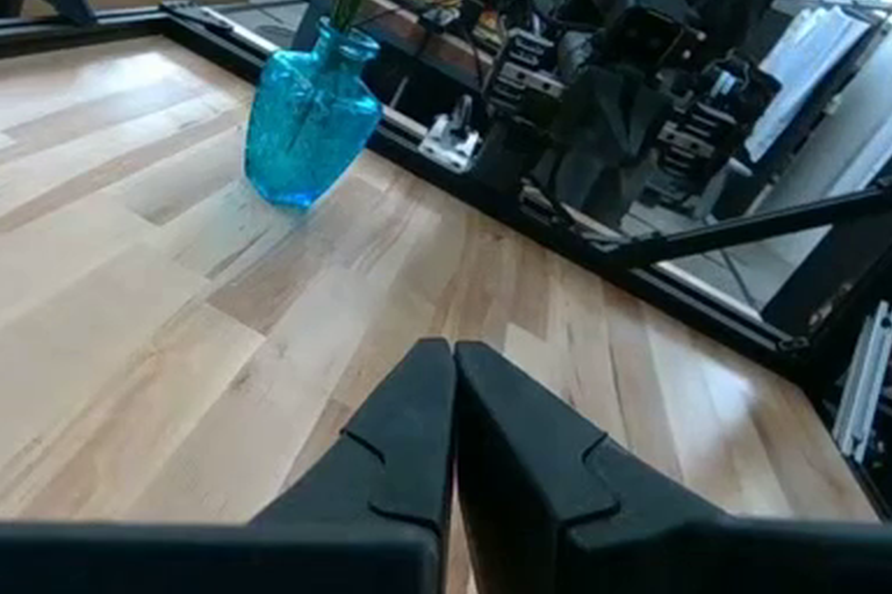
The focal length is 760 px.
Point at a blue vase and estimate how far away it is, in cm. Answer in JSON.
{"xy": [317, 105], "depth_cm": 49.7}
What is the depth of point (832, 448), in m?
0.635
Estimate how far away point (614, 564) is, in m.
0.052
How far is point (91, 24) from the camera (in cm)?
62.0
